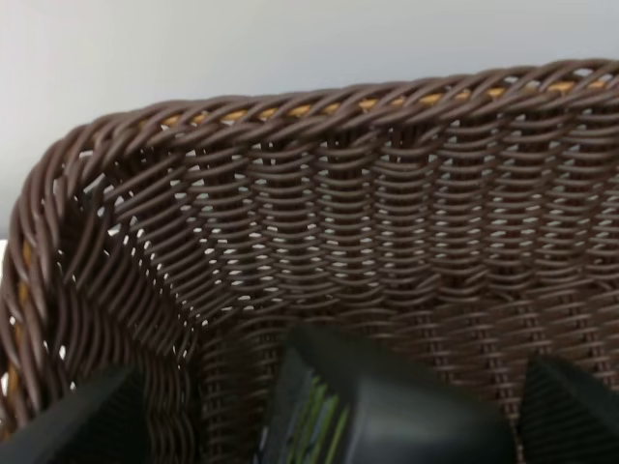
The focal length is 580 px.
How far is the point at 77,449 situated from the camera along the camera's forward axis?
0.306 ft

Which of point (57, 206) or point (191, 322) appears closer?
point (57, 206)

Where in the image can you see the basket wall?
(388, 243)

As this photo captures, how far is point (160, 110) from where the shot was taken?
0.613 ft

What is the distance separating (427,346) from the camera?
23.3 centimetres

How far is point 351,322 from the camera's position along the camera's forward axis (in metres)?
0.24

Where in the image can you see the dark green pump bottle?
(377, 411)

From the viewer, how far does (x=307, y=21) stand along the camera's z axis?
29.3cm

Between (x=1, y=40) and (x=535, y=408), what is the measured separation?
0.950 feet

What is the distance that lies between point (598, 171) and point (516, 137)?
3.9 centimetres

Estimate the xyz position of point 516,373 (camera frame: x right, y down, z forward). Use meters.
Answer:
(0.078, 0.054, 0.228)

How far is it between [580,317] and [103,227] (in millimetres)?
186

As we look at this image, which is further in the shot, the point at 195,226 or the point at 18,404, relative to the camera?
the point at 195,226

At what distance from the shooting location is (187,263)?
8.65 inches

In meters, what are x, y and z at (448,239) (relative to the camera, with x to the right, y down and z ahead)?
(0.052, 0.002, 0.228)

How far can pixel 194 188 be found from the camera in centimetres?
20.1

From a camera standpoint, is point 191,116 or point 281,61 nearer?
point 191,116

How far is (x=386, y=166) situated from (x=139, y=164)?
82 mm

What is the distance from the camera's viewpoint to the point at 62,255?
6.91 inches
